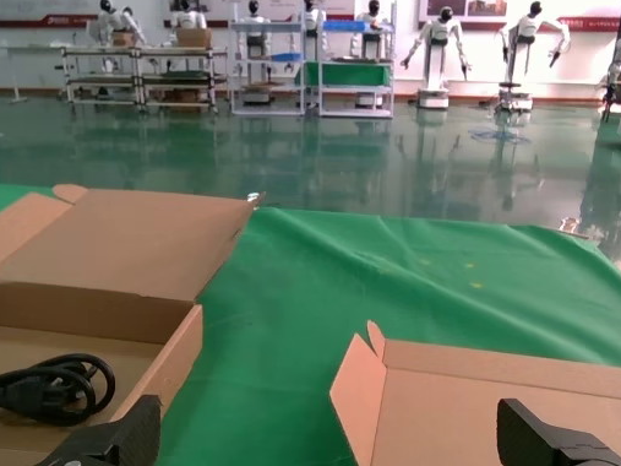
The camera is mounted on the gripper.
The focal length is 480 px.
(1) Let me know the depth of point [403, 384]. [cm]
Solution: 41.6
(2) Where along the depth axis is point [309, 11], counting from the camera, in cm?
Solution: 481.9
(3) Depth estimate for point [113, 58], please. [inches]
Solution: 204.5
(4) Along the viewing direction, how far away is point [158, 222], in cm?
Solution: 56.6
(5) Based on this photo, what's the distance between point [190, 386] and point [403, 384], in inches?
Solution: 7.3
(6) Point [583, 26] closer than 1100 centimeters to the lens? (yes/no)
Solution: yes
